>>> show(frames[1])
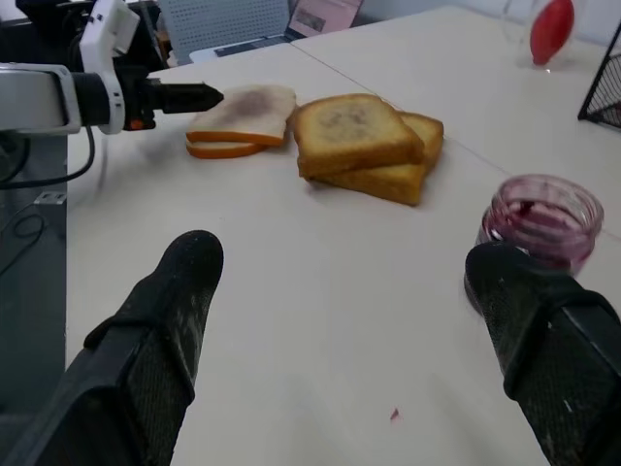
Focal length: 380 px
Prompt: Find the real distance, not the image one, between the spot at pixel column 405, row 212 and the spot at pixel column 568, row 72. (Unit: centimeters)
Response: Roughly 39.4 centimetres.

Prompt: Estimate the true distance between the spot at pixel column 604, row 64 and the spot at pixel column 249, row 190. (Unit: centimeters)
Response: I'd say 37.4 centimetres.

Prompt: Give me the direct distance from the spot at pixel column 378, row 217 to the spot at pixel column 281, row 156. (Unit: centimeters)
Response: I'd say 14.0 centimetres.

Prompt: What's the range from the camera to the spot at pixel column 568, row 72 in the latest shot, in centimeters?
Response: It's roughly 52.2 centimetres from the lens.

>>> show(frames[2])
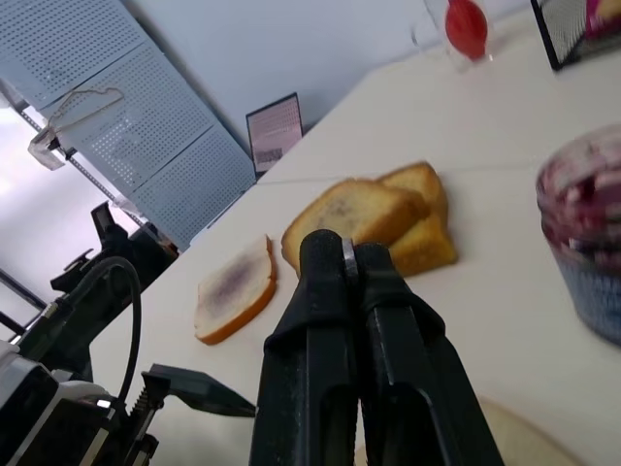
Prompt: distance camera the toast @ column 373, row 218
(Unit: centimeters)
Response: Roughly 28.9 centimetres.

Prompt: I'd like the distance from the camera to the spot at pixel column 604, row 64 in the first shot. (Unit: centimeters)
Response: I'd estimate 38.0 centimetres.

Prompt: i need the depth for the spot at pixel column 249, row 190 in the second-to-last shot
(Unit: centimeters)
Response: It's roughly 36.4 centimetres from the lens.

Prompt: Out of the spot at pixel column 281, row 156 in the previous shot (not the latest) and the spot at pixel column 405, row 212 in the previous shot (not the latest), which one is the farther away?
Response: The farther one is the spot at pixel column 281, row 156 in the previous shot (not the latest).

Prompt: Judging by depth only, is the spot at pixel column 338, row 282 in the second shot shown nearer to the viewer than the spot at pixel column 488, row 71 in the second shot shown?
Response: Yep.

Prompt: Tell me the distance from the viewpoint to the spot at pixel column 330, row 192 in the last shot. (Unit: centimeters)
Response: Roughly 38.3 centimetres.

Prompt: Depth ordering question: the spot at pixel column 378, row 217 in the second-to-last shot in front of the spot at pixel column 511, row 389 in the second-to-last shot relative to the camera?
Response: Nope.

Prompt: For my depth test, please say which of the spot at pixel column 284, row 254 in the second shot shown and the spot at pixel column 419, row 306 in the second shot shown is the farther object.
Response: the spot at pixel column 284, row 254 in the second shot shown

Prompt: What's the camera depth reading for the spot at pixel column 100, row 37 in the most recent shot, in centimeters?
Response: About 125.8 centimetres from the camera.

